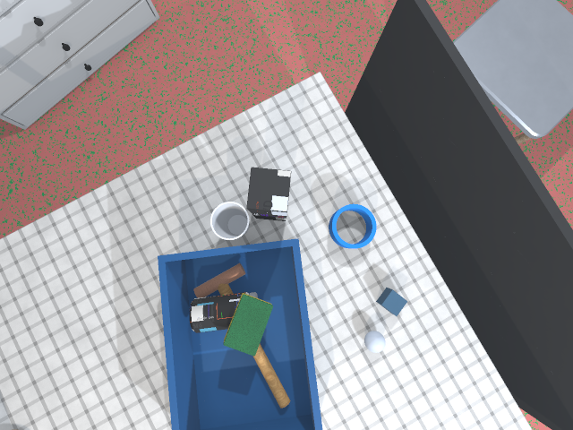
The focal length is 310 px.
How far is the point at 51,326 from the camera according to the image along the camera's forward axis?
0.673m

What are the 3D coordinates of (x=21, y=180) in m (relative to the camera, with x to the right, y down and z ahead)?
(-1.234, -0.160, 1.457)

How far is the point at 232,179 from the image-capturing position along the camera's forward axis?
710mm

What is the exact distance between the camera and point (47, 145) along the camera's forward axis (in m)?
1.475

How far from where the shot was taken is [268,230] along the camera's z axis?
0.700 metres

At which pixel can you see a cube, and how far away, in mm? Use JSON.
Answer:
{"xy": [391, 301], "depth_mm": 650}

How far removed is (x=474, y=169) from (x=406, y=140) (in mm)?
236

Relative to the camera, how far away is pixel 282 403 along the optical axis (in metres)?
0.637

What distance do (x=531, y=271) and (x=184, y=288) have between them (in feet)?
2.474

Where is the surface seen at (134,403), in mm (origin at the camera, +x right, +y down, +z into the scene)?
(-319, 397, 660)

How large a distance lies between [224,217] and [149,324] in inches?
11.26

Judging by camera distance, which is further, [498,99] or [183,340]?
[498,99]

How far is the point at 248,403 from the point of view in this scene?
66.0 cm

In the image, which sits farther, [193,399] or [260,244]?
[193,399]

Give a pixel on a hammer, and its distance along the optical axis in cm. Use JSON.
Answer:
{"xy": [260, 356], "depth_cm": 64.6}

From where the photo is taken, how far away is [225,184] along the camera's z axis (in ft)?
2.326

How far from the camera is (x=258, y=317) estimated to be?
22.71 inches

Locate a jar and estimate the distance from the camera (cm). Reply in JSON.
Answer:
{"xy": [214, 312], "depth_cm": 60.9}

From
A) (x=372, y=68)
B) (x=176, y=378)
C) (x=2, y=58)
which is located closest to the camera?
(x=176, y=378)

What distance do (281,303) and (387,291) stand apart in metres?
0.228
